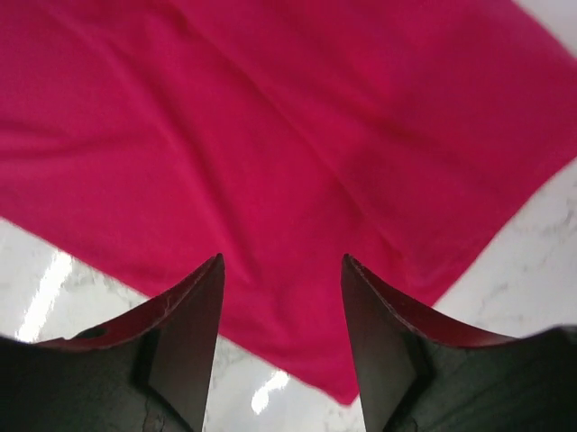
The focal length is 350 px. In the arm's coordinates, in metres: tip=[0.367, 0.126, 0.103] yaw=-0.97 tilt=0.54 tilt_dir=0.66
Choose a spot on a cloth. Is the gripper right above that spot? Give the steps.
Cloth: pixel (285, 137)
Going straight down, the gripper lands at: (287, 205)
Offset right in the image ≈ -0.001 m
Offset up in the image ≈ 0.044 m
Image right, in the arm's axes = (cos(yaw), sin(yaw)) = (cos(-0.97), sin(-0.97)) = (0.565, -0.825)
Image up, in the arm's axes = (-sin(yaw), cos(yaw)) = (0.825, 0.565)
Move = offset right × image right + offset up × image up = -0.001 × (0.565, -0.825) + 0.044 × (0.825, 0.565) = (0.036, 0.026) m
Target = tip + move = (0.367, 0.126) + (0.036, 0.026) = (0.403, 0.152) m
Distance to move = √(0.036² + 0.026²) = 0.044 m
Lined up (within 0.02 m)? 0.044 ≥ 0.02, so no
